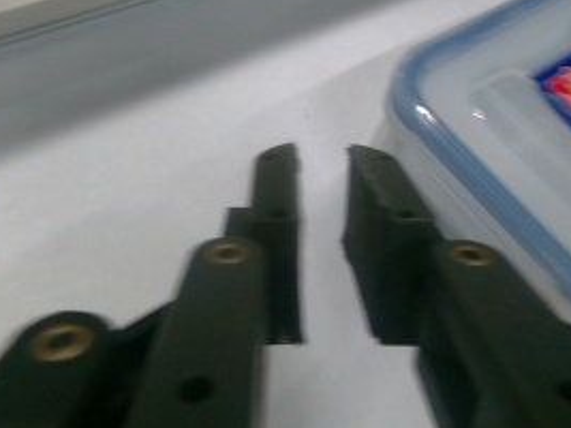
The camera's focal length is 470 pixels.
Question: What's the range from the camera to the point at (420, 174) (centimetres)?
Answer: approximately 13 cm

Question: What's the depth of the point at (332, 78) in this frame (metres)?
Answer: approximately 0.19 m

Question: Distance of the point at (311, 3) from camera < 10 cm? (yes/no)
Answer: no

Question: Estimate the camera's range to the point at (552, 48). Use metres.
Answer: approximately 0.15 m

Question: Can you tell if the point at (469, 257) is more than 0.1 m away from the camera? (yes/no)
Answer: no

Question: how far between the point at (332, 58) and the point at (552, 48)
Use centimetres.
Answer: approximately 8 cm

